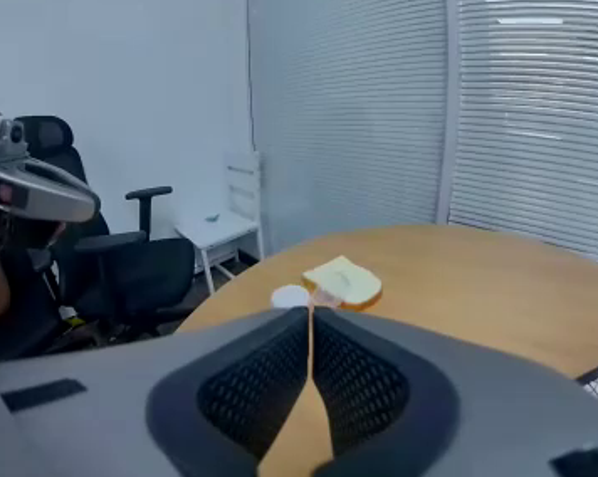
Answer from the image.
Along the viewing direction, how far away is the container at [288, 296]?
35.6 cm.
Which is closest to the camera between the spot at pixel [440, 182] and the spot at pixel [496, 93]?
The spot at pixel [496, 93].
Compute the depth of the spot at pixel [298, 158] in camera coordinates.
121.4 cm.
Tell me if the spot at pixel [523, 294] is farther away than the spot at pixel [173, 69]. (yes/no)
No.
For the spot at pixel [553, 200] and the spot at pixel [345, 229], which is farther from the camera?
The spot at pixel [345, 229].
